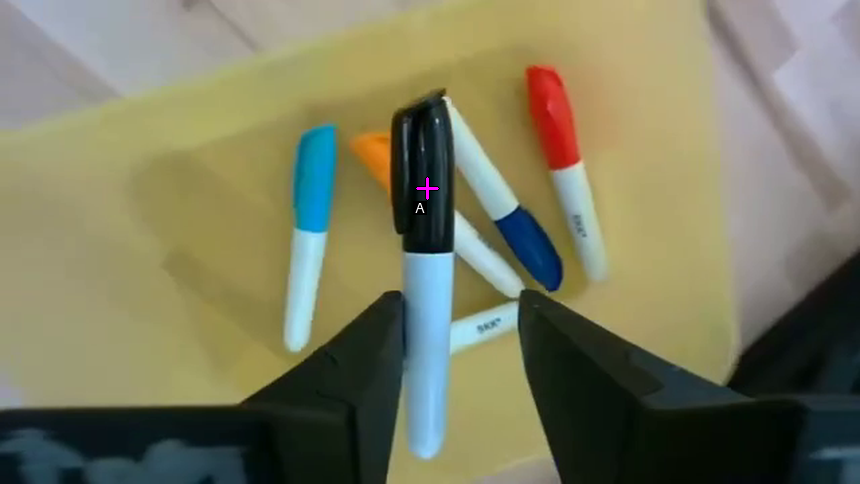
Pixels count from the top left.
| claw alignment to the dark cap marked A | 0.4 in left; 1.3 in up |
